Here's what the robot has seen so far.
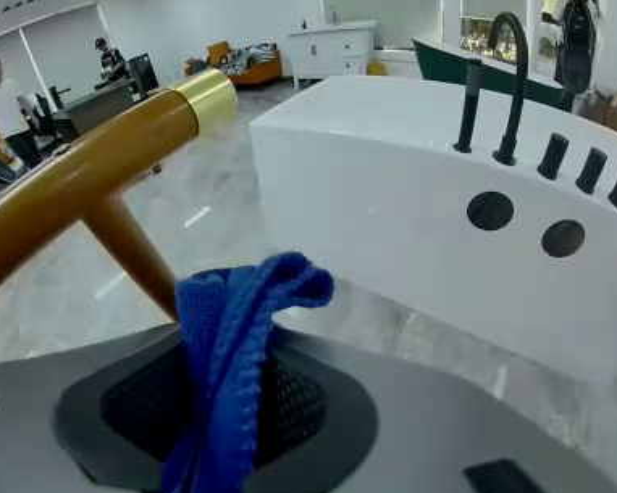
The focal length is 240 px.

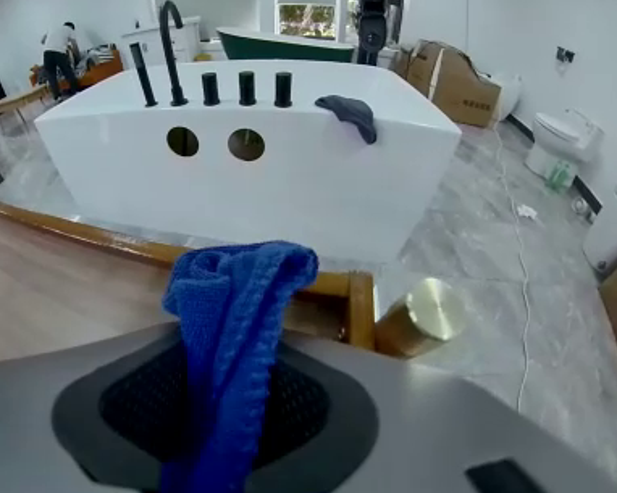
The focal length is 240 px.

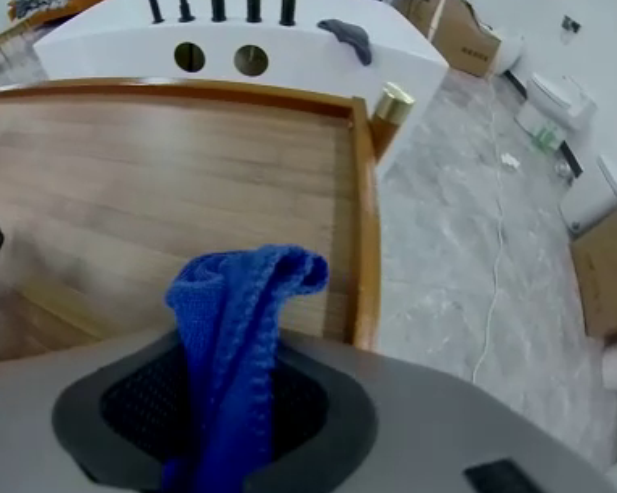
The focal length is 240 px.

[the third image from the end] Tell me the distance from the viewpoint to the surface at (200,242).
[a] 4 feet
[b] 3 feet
[a]
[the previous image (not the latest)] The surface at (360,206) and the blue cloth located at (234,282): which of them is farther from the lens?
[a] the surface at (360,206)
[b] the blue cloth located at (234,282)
[a]
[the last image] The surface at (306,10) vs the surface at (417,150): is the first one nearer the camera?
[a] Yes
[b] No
[a]
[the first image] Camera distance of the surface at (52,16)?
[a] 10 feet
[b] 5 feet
[b]
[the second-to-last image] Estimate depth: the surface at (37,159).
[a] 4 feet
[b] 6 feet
[a]
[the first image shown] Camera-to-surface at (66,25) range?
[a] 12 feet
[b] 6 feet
[b]
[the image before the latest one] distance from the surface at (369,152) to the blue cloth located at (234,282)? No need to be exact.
2 feet
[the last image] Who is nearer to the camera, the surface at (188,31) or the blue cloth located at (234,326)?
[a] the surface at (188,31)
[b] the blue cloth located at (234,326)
[b]
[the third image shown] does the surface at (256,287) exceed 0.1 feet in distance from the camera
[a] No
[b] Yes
[b]
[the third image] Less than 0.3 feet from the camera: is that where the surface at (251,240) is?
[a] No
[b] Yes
[a]
